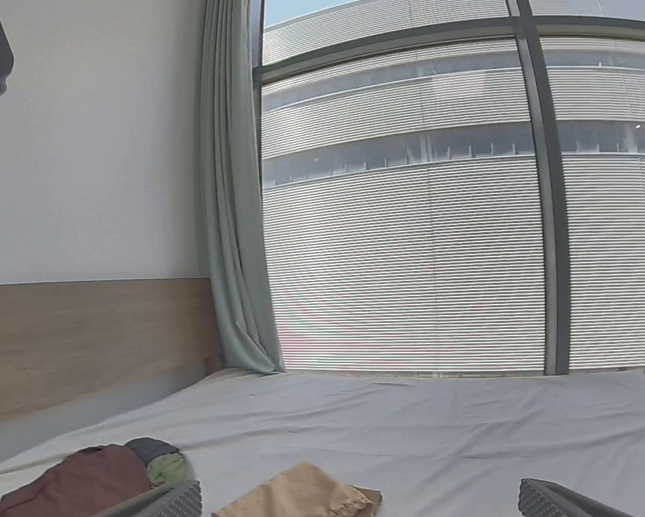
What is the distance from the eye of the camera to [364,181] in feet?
5.422

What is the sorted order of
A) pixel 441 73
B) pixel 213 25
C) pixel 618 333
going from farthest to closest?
pixel 213 25, pixel 441 73, pixel 618 333

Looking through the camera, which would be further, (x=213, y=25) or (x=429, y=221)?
(x=213, y=25)

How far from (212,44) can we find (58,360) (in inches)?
70.21

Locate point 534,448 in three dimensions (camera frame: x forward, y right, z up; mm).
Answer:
(627, 497, -435)

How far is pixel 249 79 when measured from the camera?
1771 millimetres

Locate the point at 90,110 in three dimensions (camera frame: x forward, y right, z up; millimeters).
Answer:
(1217, -935, 618)

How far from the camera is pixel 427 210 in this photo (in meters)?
1.537

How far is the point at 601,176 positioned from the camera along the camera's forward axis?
1182mm

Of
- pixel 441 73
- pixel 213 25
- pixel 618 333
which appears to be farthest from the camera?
pixel 213 25

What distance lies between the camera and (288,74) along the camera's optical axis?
1852mm

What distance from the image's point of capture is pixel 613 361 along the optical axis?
3.595 ft

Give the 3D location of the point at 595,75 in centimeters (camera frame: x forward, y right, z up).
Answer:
(123.2, 123.9, 92.0)

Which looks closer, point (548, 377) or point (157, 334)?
point (548, 377)

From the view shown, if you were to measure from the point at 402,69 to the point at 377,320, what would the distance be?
1277mm

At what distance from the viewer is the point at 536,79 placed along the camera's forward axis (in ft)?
4.156

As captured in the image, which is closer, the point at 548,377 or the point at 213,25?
the point at 548,377

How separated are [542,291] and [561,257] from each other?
0.209m

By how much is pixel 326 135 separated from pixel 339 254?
62.1cm

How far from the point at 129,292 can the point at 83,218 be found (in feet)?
1.100

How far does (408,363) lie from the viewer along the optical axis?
1.495 meters

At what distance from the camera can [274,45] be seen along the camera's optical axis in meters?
1.920

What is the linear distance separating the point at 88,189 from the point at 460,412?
154.4 centimetres
